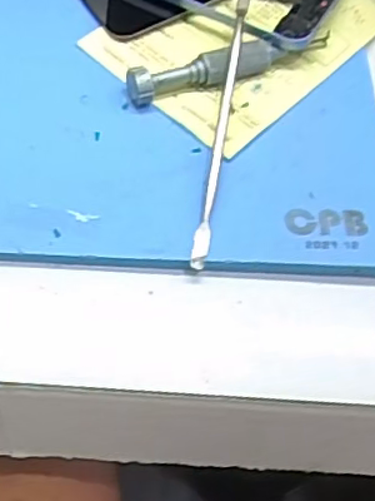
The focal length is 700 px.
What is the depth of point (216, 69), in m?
0.347
